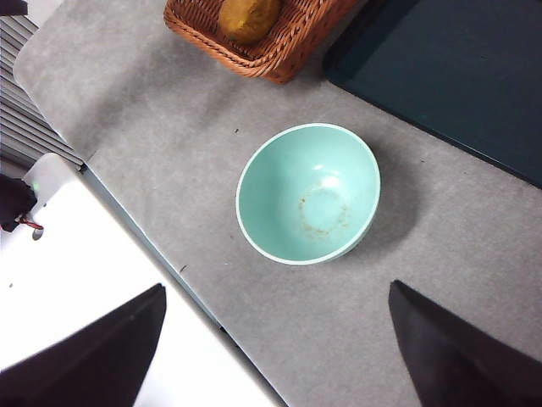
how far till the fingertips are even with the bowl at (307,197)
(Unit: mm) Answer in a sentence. Measured along the approach axis, the fingertips are short of the bowl at (307,197) by 232 millimetres.
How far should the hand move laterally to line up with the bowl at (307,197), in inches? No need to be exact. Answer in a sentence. To be in line with the bowl at (307,197), the fingertips should slide 1 inch to the right.
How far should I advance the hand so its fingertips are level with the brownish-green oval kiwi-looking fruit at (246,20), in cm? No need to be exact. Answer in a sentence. Along where the gripper points, the separation between its tips and the brownish-green oval kiwi-looking fruit at (246,20) is 35 centimetres.
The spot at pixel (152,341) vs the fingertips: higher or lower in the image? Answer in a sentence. The spot at pixel (152,341) is lower in the image.
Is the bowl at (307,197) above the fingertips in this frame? Yes.
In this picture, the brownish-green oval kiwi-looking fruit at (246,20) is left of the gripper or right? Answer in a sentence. From the hand's current position, the brownish-green oval kiwi-looking fruit at (246,20) is to the left.
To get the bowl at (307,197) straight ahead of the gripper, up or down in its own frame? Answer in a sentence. In the tool frame, the vertical direction toward the bowl at (307,197) is down.
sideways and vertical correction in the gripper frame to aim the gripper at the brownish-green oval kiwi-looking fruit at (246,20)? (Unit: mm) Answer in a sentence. The alignment correction needed for the brownish-green oval kiwi-looking fruit at (246,20) in the tool frame is 34 millimetres left and 105 millimetres up.
